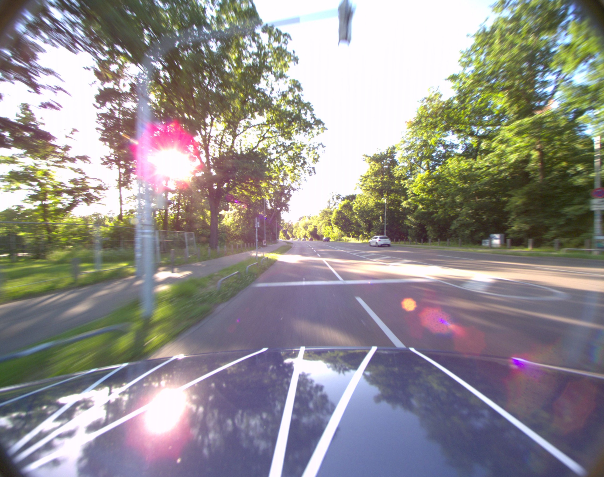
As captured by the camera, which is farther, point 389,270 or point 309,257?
point 309,257

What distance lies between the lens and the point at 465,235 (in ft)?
83.0

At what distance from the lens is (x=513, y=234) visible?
18.7 m

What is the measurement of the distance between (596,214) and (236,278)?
23.9 m

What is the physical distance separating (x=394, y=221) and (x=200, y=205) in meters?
37.3

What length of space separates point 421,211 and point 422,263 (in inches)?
887

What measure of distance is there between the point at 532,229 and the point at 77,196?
4093 centimetres

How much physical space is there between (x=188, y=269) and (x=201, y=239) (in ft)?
66.8

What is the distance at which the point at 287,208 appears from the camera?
62376mm

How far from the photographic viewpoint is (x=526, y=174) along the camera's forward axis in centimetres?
1923

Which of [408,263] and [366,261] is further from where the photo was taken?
[366,261]

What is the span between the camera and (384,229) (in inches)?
1693

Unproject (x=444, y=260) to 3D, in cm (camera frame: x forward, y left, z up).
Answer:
(1220, -815, -116)

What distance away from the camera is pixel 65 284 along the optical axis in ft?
22.0

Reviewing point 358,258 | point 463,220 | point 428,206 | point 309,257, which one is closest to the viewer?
point 358,258

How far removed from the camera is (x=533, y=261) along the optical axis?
10.9 m

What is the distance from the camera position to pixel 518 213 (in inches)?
744

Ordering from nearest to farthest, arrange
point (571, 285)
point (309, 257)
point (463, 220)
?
point (571, 285) < point (309, 257) < point (463, 220)

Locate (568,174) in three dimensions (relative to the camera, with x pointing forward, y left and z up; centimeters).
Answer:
(1598, -1998, 503)

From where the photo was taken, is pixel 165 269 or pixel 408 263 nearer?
pixel 165 269

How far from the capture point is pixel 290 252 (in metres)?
24.0

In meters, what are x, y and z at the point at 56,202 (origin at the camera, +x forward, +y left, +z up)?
(18.89, 21.93, 3.37)

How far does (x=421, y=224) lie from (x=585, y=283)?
32839 millimetres
